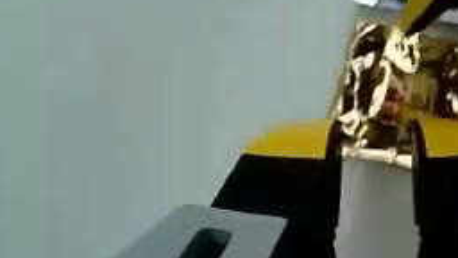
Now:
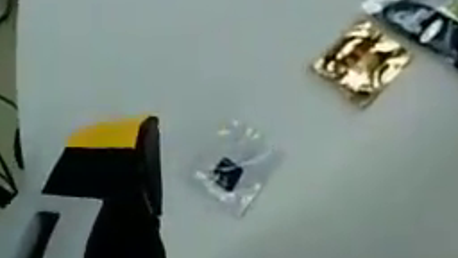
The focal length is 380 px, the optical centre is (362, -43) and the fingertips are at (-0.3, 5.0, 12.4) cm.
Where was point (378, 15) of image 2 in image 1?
[384, 0]
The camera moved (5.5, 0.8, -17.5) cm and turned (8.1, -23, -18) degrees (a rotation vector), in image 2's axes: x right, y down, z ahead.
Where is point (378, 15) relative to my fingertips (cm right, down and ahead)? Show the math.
Match in image 1: (384, 0)
Lens distortion: small
Without the rotation = (384, 0) rotated by (-8.1, 23, 18) degrees = (524, 95)
Parallax in x = 524 - 378 = 146 px
Pixels from centre = 524 - 362 = 162 px
Depth = (focal length × move right - pixels from centre × move ahead) / parallax = (380 × 5.5 - 162 × (-17.5)) / 146 = (2090 - (-2835)) / 146 = 4925 / 146 = 33.7 cm
Right of the camera = (x - centre x) × depth / focal length = (378 - 362) × 33.7 / 380 = 1.4 cm
Down from the camera = (y - centre y) × depth / focal length = (15 - (-43)) × 33.7 / 380 = 5.1 cm
Offset = (right, down, depth) - fingertips = (1.4, 5.1, 33.7) - (-0.3, 5.0, 12.4) = (1.7, 0.1, 21.3) cm
Would the fingertips close on that exact spot? no
